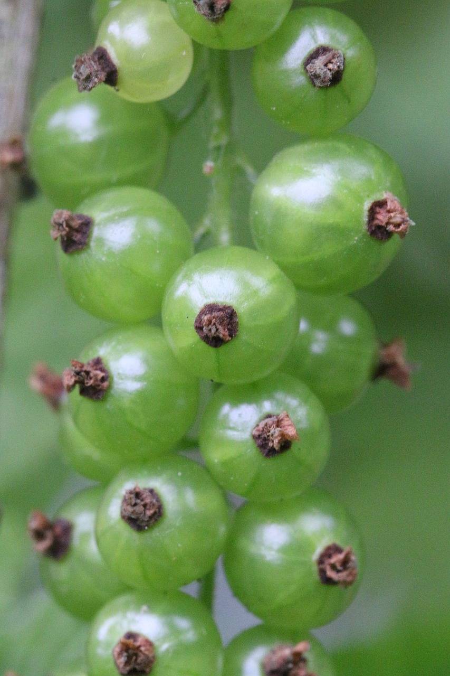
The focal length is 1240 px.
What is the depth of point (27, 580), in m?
0.096
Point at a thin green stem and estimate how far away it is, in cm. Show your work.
Location: (220, 155)
Edges: (219, 245), (220, 50)
Size in pixels = √((220 - 219)² + (245 - 50)²) = 195 px
Physical size ≈ 1.2 cm
Distance from the camera = focal length × physical size / size in pixels = 1240 × 1.2 / 195 = 7.6 cm
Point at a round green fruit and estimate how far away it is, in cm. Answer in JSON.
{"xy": [329, 214], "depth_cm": 6.8}
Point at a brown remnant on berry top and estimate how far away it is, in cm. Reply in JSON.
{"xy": [394, 364], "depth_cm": 7.9}
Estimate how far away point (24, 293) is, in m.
0.103
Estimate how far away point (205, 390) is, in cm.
7.3
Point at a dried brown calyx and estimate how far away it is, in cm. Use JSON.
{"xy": [49, 535], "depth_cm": 7.7}
